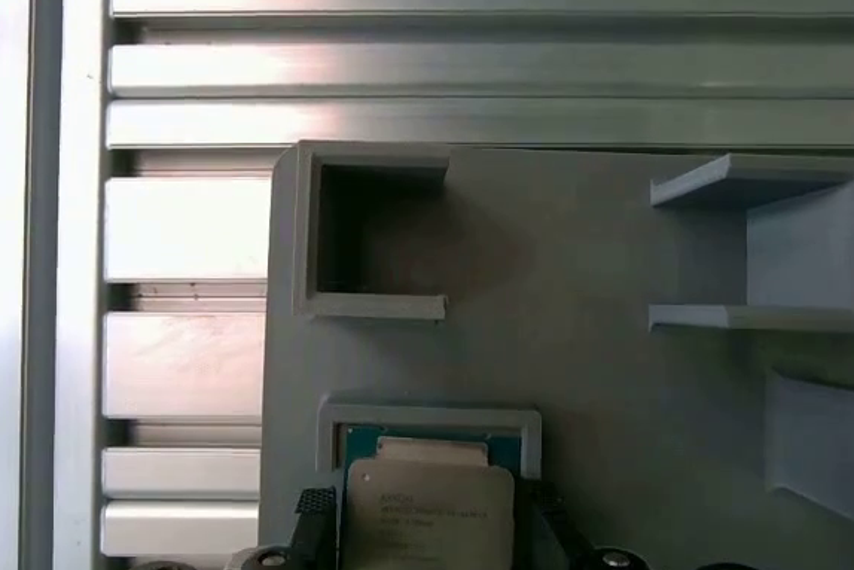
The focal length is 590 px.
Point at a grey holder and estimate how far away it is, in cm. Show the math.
Location: (807, 216)
Endpoints: (761, 329), (763, 168)
Size in the image = √((763 − 761)² + (329 − 168)²) = 161 px
True size ≈ 3.6 cm
Distance from the camera = focal length × true size ÷ size in the image = 590 × 3.6 ÷ 161 = 13.2 cm
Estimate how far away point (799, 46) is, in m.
0.175
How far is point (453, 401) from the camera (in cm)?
16.4
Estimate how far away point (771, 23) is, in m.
0.176
